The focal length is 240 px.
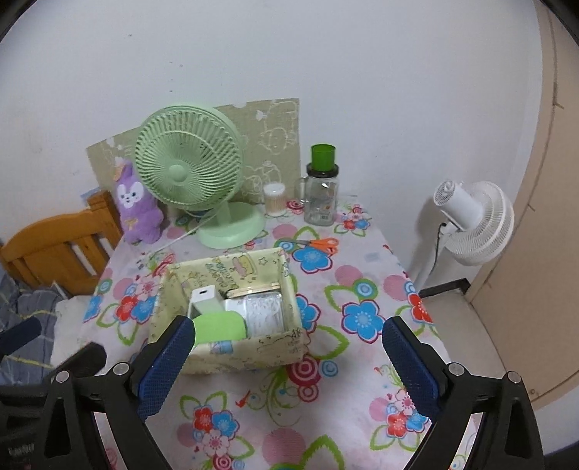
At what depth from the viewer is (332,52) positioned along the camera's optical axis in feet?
1.440

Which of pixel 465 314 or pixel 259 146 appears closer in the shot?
pixel 259 146

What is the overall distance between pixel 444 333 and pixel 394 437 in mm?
1114

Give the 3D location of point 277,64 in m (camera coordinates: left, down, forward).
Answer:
(0.028, -0.400, 0.449)

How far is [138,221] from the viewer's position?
1.690ft

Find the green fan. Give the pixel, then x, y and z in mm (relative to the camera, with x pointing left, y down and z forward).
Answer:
(189,173), at (164, -104, 361)

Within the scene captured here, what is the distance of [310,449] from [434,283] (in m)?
1.247

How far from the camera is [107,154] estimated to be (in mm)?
488

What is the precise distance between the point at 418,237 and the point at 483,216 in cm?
32.9

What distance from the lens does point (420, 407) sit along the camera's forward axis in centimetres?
6.1

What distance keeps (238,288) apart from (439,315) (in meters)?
1.249

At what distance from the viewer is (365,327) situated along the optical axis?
1.163 ft

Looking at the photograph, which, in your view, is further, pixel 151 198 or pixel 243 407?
pixel 151 198

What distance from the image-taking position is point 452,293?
1209 mm

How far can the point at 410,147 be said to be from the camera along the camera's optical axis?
2.032 feet

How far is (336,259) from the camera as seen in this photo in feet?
1.574

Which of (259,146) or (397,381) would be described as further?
(259,146)

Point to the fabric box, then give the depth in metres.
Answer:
[247,351], 0.253 metres

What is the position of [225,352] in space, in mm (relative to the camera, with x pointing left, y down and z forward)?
(75, 136, 246)

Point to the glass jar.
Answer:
(321, 196)
